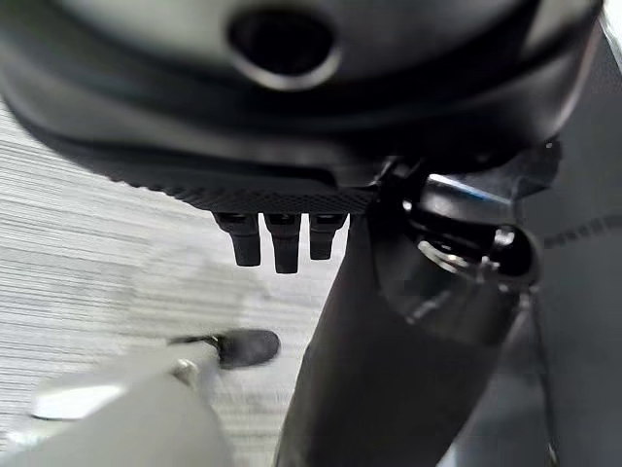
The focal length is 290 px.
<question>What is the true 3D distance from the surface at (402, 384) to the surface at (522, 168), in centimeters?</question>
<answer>6.5</answer>
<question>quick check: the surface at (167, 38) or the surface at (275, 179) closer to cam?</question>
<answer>surface at (167, 38)</answer>
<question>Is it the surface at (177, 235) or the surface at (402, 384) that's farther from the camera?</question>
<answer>surface at (177, 235)</answer>
